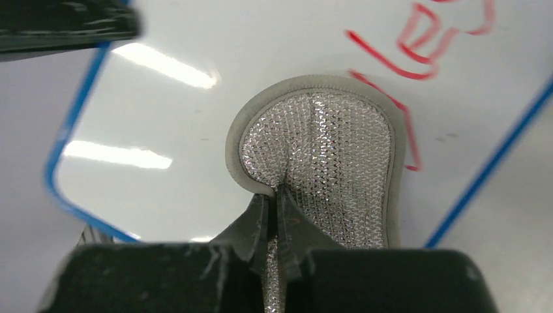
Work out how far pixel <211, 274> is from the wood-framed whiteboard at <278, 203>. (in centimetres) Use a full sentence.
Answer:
No wood-framed whiteboard in view, so I can't say.
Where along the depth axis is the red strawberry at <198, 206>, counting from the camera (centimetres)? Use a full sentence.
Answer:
I don't see a red strawberry.
So how far is pixel <380, 148> from pixel <220, 14> (centimetres)? Use a full sentence.
Answer:
A straight line from pixel <380, 148> to pixel <220, 14> would be 11.6 centimetres long.
Where in the image can you see the whiteboard?
Answer:
<189, 117>
